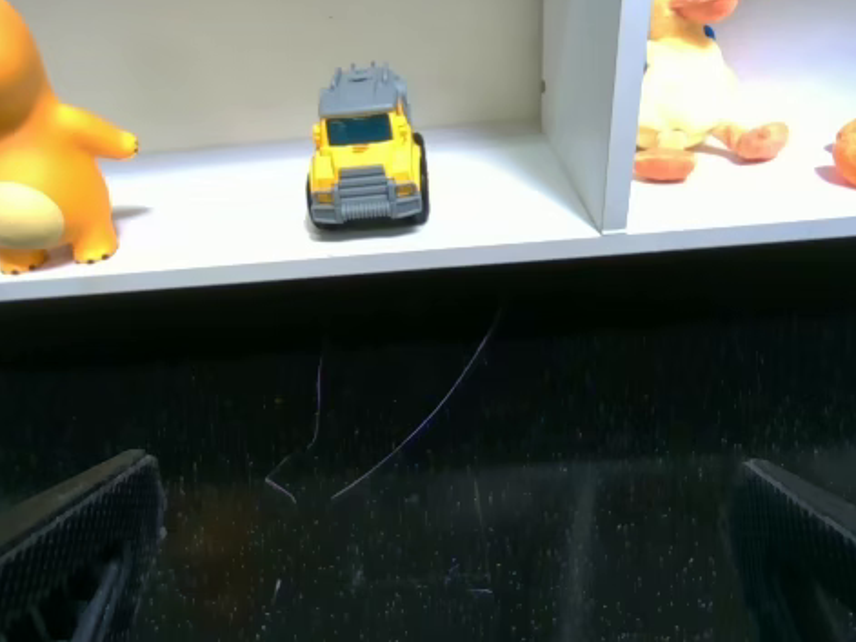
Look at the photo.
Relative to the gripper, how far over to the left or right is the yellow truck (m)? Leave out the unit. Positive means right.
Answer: -0.036
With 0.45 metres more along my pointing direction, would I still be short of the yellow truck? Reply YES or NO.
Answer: NO
